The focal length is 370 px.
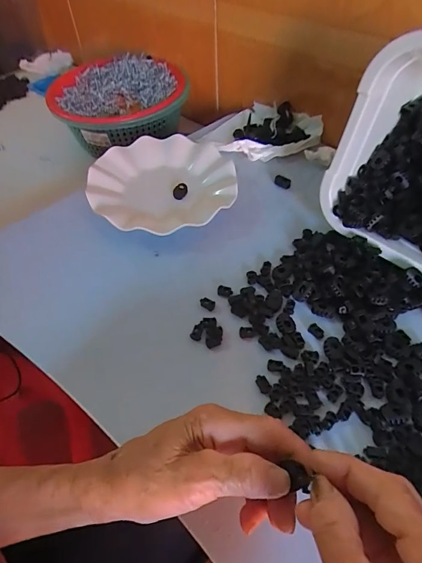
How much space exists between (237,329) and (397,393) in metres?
0.144

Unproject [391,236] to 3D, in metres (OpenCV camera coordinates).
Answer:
(0.191, -0.047, 0.387)

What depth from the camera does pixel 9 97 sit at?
0.884 metres

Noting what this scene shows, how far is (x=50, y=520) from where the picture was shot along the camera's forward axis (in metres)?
0.237

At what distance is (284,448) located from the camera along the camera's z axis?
224 millimetres

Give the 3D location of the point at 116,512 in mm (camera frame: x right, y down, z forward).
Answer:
(-55, 134, 213)

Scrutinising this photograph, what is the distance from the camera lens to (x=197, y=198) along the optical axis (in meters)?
0.453

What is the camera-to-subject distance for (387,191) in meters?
0.405

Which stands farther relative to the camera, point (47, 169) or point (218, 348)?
point (47, 169)

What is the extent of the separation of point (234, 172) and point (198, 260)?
132 millimetres

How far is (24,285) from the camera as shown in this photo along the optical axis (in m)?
0.393

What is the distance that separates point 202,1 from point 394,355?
18.30 inches

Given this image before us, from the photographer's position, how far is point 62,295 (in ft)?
1.274

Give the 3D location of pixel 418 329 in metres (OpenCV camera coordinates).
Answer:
(0.195, 0.045, 0.344)

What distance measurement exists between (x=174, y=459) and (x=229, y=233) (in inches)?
10.50

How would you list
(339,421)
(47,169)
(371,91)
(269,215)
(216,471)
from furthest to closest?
(47,169), (269,215), (371,91), (339,421), (216,471)

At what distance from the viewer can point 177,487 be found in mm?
201

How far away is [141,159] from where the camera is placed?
504 mm

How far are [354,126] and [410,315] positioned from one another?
19.0 cm

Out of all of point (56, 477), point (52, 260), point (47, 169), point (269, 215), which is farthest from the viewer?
point (47, 169)

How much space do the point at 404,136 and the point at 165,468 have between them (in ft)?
1.315

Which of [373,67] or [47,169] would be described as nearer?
[373,67]
